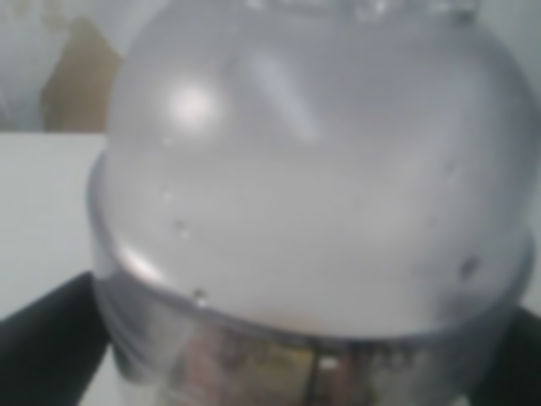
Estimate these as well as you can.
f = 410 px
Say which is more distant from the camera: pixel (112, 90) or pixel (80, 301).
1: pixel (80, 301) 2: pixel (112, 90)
2
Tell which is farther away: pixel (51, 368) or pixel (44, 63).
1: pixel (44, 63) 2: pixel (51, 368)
1
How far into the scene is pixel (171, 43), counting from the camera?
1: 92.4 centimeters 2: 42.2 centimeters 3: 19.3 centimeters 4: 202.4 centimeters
2
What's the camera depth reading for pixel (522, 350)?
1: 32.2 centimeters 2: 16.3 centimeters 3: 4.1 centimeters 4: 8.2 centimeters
4
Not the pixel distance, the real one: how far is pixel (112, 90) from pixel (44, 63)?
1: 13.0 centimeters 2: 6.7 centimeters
2
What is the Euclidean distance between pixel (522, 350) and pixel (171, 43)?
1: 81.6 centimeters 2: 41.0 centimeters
2
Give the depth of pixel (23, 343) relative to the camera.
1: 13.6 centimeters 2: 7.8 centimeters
2
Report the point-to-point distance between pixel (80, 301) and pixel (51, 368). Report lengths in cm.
1.5 centimeters
